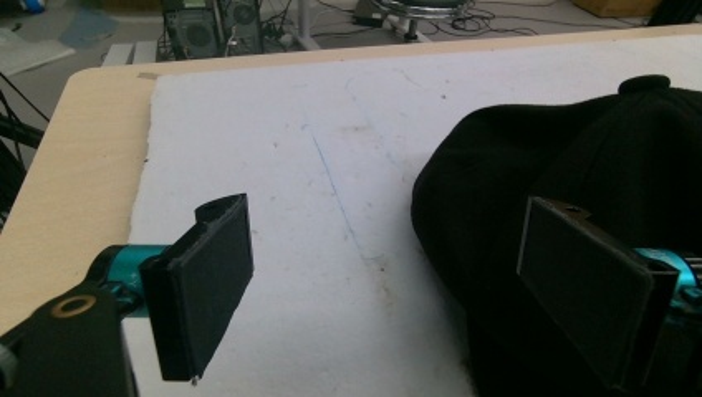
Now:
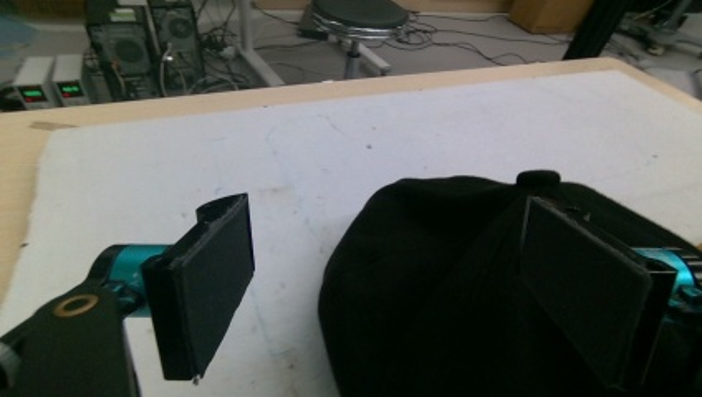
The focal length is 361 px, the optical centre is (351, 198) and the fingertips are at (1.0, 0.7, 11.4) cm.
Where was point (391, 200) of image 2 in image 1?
[480, 122]
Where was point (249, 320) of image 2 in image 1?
[340, 229]
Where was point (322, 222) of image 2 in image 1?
[402, 156]
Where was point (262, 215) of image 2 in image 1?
[345, 149]
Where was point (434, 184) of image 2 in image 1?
[525, 106]
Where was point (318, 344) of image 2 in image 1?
[407, 254]
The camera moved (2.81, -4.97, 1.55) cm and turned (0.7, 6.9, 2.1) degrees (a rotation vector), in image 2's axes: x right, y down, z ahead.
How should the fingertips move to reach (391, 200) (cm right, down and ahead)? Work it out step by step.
In image 1: (480, 122)
Lens distortion: small
Without the rotation = (480, 122) rotated by (-0.7, -6.9, -2.1) degrees = (430, 125)
Disparity in y = 125 - 200 = -75 px
Pixels from centre = 125 - 198 = -73 px
Depth = (focal length · move down - pixels from centre · move ahead) / disparity = (361 · (-4.97) - (-73) · 1.55) / (-75) = (-1794.17 - (-113.15)) / (-75) = -1681.02 / (-75) = 22.4 cm
Right of the camera = (x - centre x) · depth / focal length = (391 - 351) · 22.4 / 361 = 2.5 cm
Down from the camera = (y - centre y) · depth / focal length = (200 - 198) · 22.4 / 361 = 0.1 cm
Offset = (right, down, depth) - fingertips = (2.5, 0.1, 22.4) - (1.0, 0.7, 11.4) = (1.5, -0.6, 11.0) cm
If I closed now, would that point be between the fingertips? no
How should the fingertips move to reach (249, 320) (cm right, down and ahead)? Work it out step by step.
In image 1: (340, 229)
Lens distortion: small
Without the rotation = (340, 229) rotated by (-0.7, -6.9, -2.1) degrees = (297, 235)
Disparity in y = 235 - 320 = -85 px
Pixels from centre = 235 - 198 = 37 px
Depth = (focal length · move down - pixels from centre · move ahead) / disparity = (361 · (-4.97) - 37 · 1.55) / (-85) = (-1794.17 - 57.35) / (-85) = -1851.52 / (-85) = 21.8 cm
Right of the camera = (x - centre x) · depth / focal length = (249 - 351) · 21.8 / 361 = -6.2 cm
Down from the camera = (y - centre y) · depth / focal length = (320 - 198) · 21.8 / 361 = 7.4 cm
Offset = (right, down, depth) - fingertips = (-6.2, 7.4, 21.8) - (1.0, 0.7, 11.4) = (-7.2, 6.7, 10.4) cm
If I closed now, would that point be between the fingertips? no
